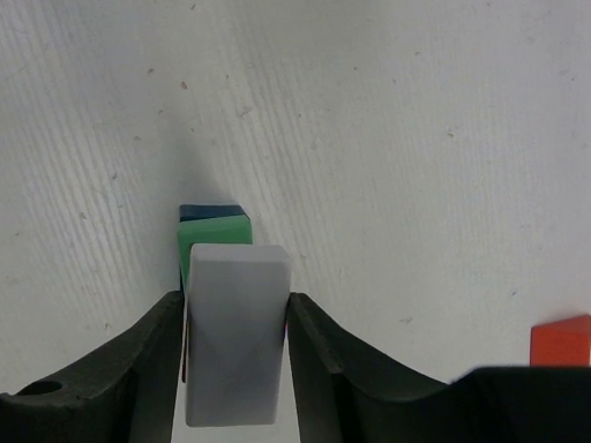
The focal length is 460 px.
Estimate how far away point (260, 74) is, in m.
0.209
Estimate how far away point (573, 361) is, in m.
0.258
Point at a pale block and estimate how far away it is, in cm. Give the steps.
Position in the image: (234, 335)
Edges: (238, 245), (238, 425)
Apparent size = 425 - 245 = 180 px
Actual size: about 5.8 cm
Distance = focal length * actual size / apparent size = 460 * 5.8 / 180 = 14.8 cm
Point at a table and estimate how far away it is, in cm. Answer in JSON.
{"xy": [37, 127], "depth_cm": 20.0}
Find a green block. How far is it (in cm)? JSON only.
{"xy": [216, 232], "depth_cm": 17.9}
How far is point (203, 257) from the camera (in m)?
0.131
